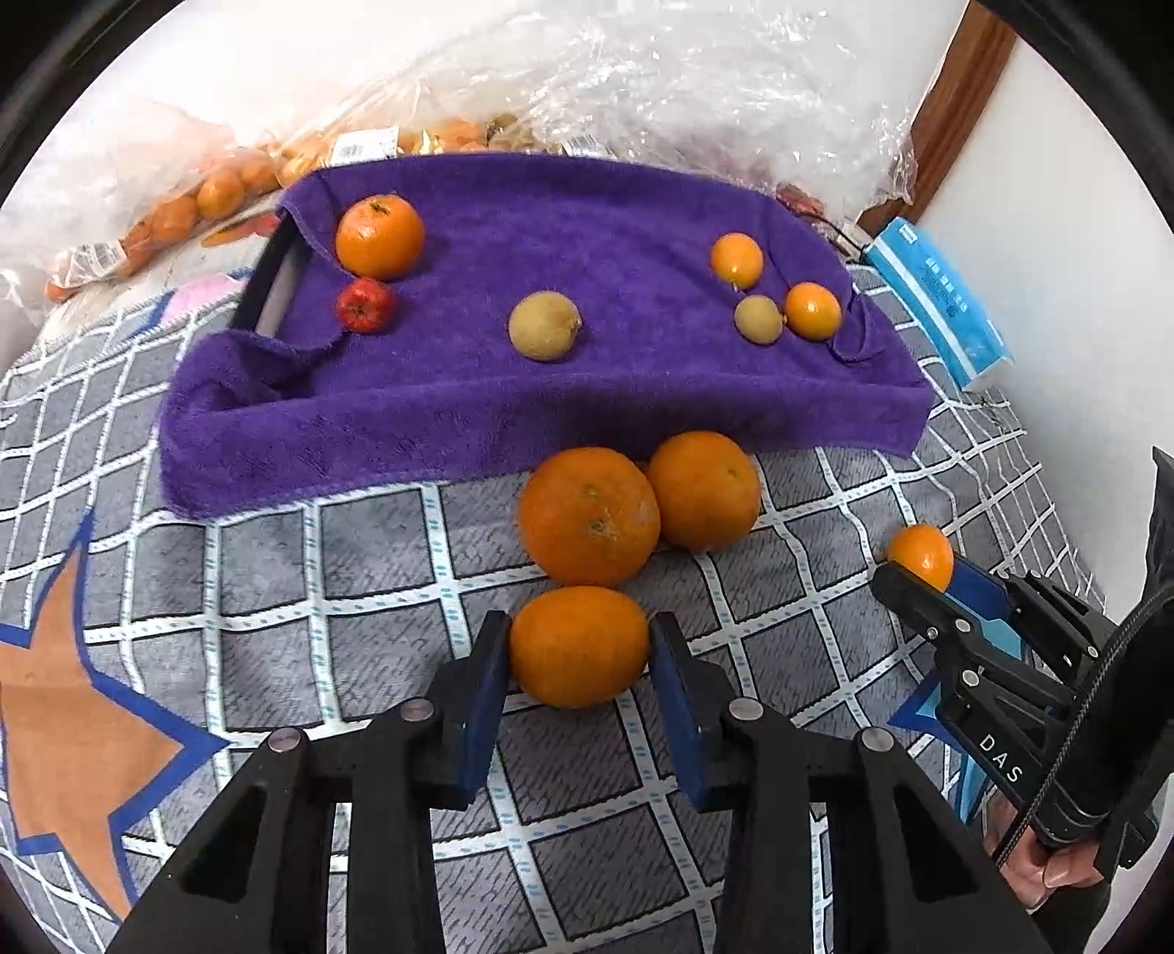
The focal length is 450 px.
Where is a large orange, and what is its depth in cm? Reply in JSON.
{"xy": [588, 518], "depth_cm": 11.9}
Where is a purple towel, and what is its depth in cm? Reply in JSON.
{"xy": [315, 409], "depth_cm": 10.8}
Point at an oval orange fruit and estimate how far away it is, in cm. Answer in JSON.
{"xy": [919, 548], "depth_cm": 14.4}
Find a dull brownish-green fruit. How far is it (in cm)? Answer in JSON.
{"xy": [544, 323], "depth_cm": 15.6}
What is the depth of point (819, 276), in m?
0.235
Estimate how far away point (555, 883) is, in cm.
9.2
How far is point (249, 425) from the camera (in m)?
0.102
